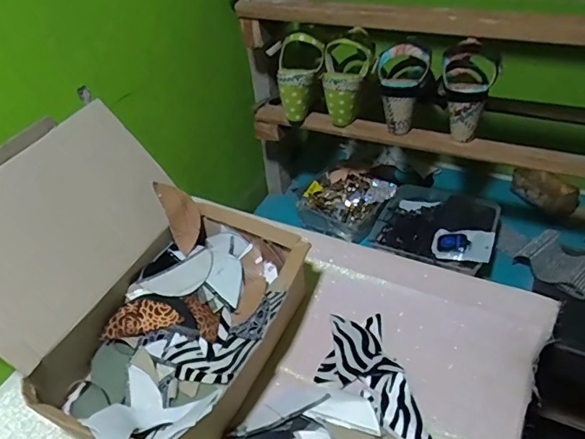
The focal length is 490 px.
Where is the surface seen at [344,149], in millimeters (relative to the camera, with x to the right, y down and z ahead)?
(126, -169, 1191)

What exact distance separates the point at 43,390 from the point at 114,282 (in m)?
0.147

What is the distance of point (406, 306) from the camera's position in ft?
2.233

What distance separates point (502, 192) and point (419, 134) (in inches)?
13.82

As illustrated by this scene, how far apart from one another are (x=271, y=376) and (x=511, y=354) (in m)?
0.306

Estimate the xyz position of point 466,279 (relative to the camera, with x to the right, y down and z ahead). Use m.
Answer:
(0.244, 0.085, 0.694)

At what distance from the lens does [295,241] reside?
65.5 cm

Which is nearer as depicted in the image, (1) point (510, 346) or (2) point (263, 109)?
(1) point (510, 346)

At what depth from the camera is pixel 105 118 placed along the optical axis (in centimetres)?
64.5

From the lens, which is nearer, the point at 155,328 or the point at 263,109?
the point at 155,328

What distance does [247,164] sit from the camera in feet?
3.522

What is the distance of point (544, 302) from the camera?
66.4 cm

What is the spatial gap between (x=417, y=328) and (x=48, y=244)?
1.577ft

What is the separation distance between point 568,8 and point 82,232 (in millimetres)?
752

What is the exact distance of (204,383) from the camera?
0.572m

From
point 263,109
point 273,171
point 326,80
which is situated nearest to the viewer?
point 326,80

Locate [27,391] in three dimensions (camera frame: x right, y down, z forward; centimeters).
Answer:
(-28.0, 18.2, 51.5)

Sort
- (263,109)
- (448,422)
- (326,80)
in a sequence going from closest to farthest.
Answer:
(448,422)
(326,80)
(263,109)

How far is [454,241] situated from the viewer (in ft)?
2.771

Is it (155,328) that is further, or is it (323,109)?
(323,109)

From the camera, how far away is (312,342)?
2.146 ft

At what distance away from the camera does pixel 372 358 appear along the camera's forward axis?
2.055 ft

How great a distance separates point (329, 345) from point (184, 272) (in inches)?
8.65
